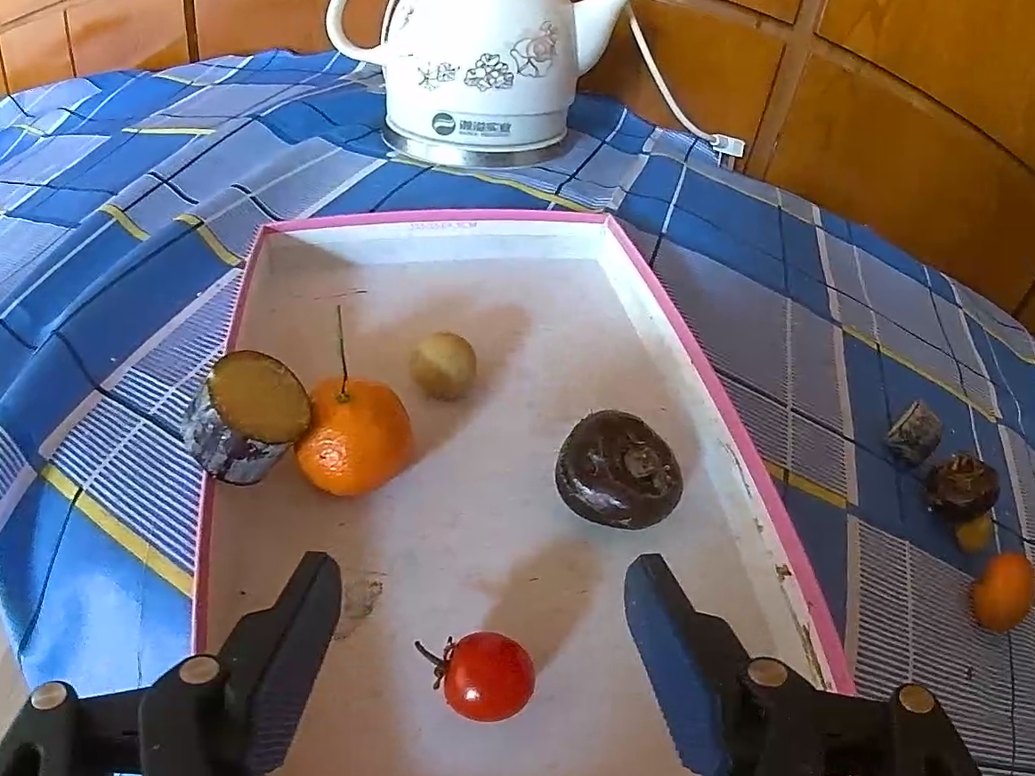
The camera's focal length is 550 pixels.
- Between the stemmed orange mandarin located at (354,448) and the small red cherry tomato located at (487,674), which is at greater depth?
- the stemmed orange mandarin
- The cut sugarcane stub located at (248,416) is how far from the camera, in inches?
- 5.9in
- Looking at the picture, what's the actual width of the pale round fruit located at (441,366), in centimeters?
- 2.6cm
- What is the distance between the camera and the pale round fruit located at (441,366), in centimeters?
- 20.9cm
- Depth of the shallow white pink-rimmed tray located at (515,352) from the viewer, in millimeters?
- 244mm
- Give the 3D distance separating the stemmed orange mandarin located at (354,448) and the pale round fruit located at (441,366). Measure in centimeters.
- 5.5cm
